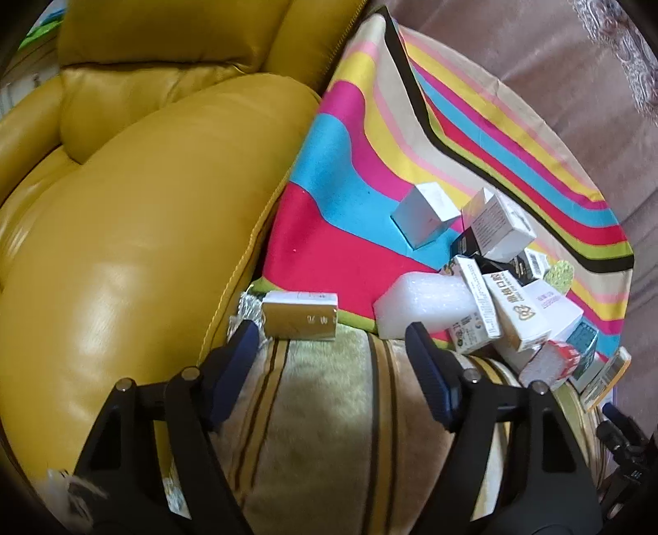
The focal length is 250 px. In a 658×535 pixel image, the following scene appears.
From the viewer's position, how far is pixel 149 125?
0.491ft

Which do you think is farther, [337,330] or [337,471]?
[337,330]

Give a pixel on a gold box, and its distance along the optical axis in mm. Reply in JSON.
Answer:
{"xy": [300, 316], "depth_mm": 131}

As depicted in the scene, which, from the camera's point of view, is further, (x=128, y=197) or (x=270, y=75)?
(x=270, y=75)

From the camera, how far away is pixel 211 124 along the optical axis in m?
0.167

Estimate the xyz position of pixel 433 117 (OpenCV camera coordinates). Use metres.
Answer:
(0.168, -0.235, 0.350)

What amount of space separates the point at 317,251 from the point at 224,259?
0.065m

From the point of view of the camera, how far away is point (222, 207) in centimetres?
14.7

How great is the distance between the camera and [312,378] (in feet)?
0.407

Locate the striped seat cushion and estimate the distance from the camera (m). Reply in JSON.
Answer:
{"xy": [321, 412], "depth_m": 0.107}

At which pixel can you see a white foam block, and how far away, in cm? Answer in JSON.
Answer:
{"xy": [424, 307], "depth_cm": 12.9}

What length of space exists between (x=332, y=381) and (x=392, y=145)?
24.6 cm

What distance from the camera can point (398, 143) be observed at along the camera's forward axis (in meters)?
0.271

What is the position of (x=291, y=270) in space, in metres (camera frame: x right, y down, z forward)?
(-0.026, 0.008, 0.163)

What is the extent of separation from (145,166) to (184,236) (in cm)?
6.4

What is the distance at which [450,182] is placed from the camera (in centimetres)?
30.1

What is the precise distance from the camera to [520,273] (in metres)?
0.192

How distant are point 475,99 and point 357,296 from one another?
1.858ft

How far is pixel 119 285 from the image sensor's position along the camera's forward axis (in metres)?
0.090

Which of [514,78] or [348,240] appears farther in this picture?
[514,78]
